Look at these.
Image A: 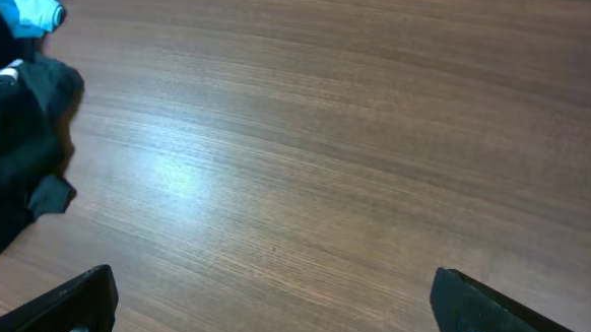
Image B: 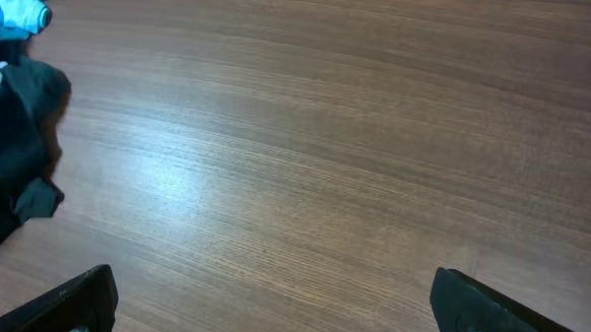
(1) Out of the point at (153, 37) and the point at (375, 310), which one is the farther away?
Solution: the point at (153, 37)
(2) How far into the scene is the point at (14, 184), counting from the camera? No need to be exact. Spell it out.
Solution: sixteen inches
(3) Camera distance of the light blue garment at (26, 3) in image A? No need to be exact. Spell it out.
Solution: nineteen inches
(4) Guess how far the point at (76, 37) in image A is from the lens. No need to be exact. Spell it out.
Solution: nineteen inches
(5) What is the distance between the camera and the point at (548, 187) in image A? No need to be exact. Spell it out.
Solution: thirteen inches
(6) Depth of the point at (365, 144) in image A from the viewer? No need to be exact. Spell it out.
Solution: fourteen inches
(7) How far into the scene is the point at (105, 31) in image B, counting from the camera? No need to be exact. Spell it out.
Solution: eighteen inches
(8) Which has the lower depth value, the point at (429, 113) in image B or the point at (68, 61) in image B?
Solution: the point at (429, 113) in image B
